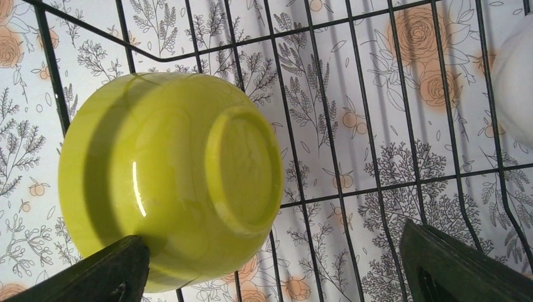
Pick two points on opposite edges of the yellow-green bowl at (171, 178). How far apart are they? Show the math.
Actual size ~ 9.3 cm
Opposite edges: (59, 182), (282, 182)
Size in the image = 282 - 59 = 223 px
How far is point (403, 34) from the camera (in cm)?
19.6
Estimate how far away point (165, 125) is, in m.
0.095
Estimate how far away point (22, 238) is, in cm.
23.3
